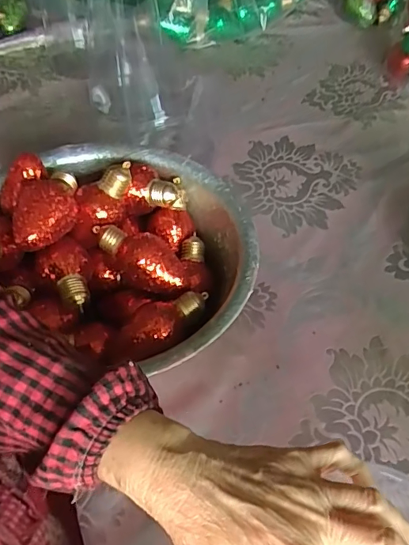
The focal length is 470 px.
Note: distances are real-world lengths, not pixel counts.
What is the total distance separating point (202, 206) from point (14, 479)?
32.7 centimetres

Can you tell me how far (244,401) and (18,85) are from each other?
0.619m

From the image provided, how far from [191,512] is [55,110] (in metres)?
0.676

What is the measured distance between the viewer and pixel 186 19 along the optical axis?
864 mm

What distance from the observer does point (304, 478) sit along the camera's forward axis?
0.237m

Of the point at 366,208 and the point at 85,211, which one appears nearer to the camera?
the point at 85,211

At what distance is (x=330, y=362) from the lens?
0.477 metres

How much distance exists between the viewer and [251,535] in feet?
0.692

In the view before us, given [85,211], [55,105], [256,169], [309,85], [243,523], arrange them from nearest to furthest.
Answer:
[243,523] < [85,211] < [256,169] < [55,105] < [309,85]

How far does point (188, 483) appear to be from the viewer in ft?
0.733

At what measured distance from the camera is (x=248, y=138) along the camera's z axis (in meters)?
0.719

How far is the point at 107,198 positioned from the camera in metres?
0.463

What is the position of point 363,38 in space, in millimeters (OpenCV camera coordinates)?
(328, -479, 984)

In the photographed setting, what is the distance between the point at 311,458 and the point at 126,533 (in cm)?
20.5

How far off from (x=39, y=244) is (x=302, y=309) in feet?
0.925

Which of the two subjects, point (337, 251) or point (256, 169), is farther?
point (256, 169)

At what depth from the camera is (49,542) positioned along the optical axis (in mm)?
380

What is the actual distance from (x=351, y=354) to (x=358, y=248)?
0.509 ft

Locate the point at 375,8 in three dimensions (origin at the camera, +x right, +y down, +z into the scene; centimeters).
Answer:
(34.6, -53.0, 96.8)

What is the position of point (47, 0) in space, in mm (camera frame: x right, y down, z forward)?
(-289, -502, 925)

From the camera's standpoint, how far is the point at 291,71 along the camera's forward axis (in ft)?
2.789

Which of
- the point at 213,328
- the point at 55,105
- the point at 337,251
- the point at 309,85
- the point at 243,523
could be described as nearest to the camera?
the point at 243,523
